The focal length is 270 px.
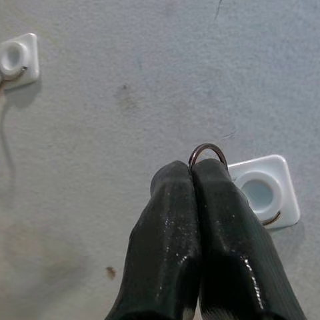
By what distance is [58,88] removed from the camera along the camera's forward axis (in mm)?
232

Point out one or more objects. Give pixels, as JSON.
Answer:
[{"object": "thin metal key ring", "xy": [209, 152]}]

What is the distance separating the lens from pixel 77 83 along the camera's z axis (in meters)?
0.225

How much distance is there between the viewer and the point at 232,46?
7.07 inches

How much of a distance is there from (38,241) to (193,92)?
181 mm

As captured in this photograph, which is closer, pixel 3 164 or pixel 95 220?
pixel 95 220

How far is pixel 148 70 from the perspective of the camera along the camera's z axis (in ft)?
0.664

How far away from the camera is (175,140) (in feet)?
0.636

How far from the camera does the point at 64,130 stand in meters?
0.229

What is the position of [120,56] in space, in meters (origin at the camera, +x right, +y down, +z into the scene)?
(-0.031, -0.081, 0.211)

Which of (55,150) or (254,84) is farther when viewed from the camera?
(55,150)

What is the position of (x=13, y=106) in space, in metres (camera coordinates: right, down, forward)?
(-0.133, -0.048, 0.248)

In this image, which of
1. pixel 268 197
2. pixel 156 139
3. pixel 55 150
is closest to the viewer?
pixel 268 197

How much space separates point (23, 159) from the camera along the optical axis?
0.244 meters

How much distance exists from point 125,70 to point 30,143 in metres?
0.109

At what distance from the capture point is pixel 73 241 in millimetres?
225

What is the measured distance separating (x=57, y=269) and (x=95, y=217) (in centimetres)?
5.9

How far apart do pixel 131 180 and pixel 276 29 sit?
0.143 meters
